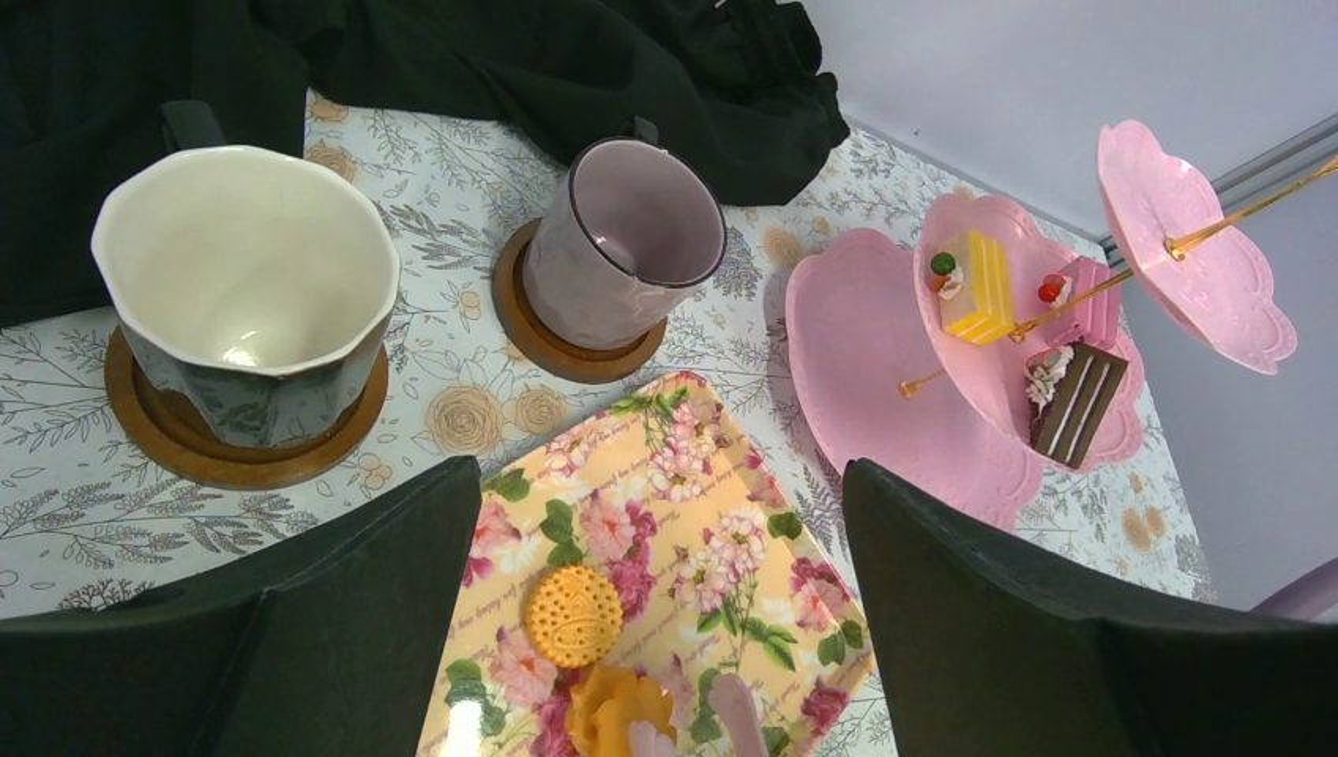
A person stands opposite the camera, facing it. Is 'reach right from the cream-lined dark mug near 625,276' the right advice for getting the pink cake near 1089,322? No
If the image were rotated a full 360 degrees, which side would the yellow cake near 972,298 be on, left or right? Right
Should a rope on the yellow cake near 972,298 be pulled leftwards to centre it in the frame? Yes
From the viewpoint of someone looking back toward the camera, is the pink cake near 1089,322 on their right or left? Left
